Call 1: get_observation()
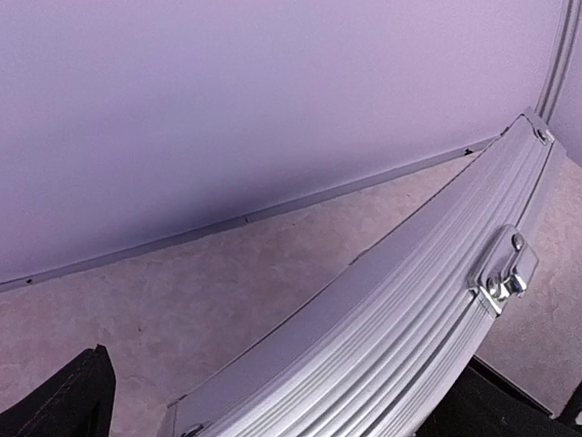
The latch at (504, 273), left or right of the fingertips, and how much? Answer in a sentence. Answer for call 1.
I'd say 0.066 m right.
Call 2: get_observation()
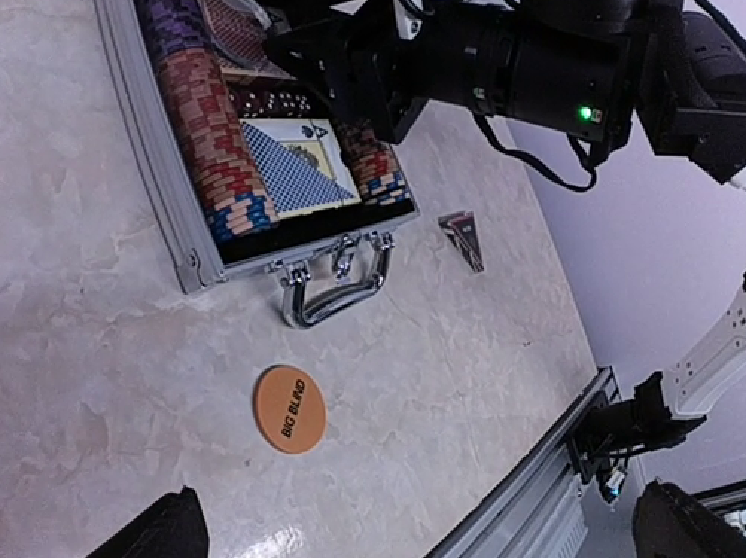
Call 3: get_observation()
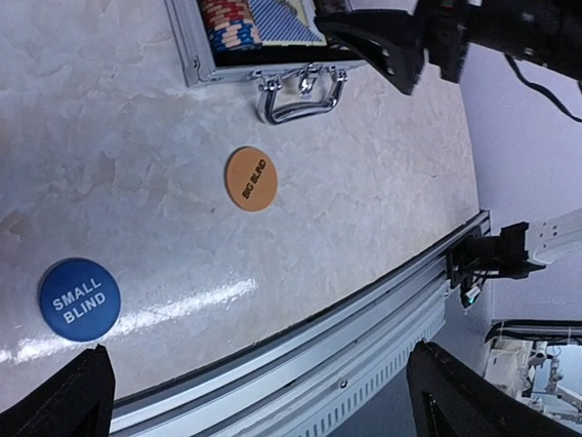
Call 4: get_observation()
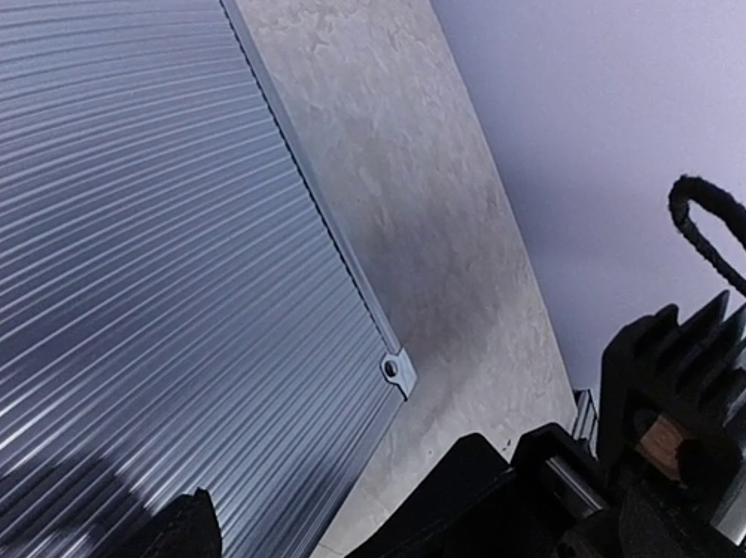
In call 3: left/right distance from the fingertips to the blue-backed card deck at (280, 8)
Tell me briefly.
For the blue-backed card deck at (280, 8): 0.021 m right.
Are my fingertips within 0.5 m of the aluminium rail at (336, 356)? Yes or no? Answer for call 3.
yes
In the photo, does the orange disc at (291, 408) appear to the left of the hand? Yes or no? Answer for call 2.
yes
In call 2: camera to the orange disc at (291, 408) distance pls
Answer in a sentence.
It's roughly 0.273 m from the lens.
